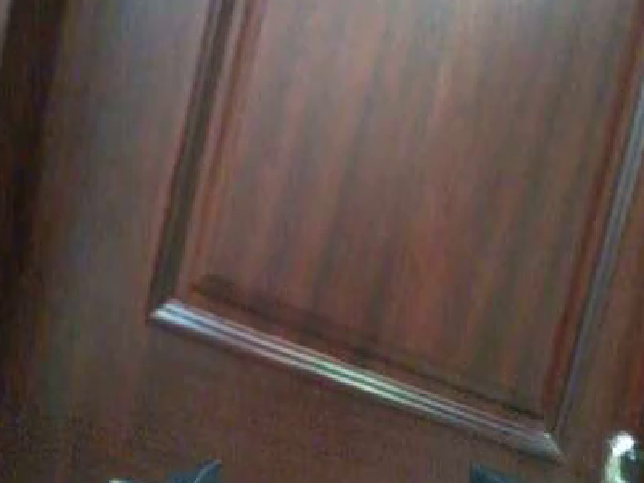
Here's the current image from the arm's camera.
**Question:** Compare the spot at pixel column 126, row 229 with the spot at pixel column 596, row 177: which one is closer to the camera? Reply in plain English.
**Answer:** The spot at pixel column 126, row 229 is nearer the lens.

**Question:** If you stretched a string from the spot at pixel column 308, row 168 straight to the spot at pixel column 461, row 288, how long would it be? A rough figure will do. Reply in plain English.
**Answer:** Somewhere around 17 cm.

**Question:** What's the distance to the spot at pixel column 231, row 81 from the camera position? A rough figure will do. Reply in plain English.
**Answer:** 47 cm, roughly.

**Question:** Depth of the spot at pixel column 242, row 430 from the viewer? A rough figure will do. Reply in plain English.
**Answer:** I'd estimate 48 cm.

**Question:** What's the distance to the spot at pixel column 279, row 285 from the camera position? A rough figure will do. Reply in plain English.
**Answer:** That's 48 cm.

